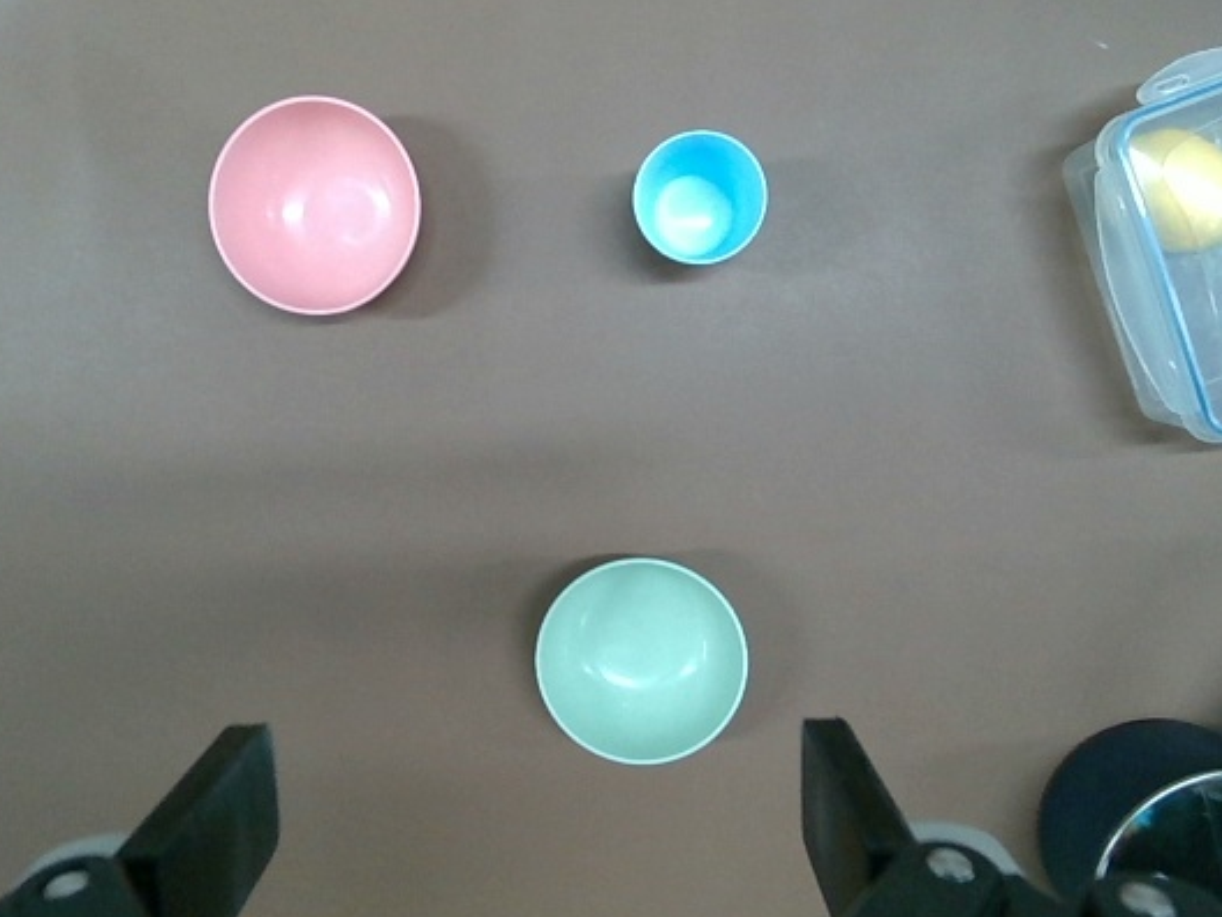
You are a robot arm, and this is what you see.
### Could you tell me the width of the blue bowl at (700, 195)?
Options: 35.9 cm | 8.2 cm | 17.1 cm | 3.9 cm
8.2 cm

